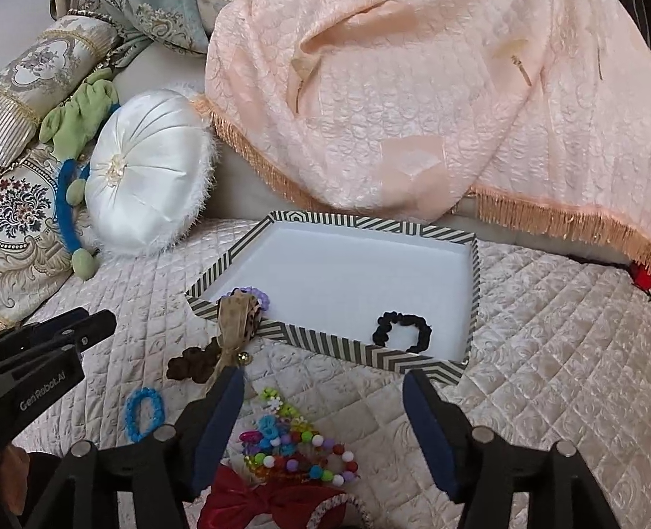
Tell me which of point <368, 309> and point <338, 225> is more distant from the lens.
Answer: point <338, 225>
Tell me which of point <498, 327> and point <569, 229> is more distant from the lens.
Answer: point <569, 229>
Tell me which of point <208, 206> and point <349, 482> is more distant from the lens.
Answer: point <208, 206>
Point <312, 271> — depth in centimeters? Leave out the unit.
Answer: 41.5
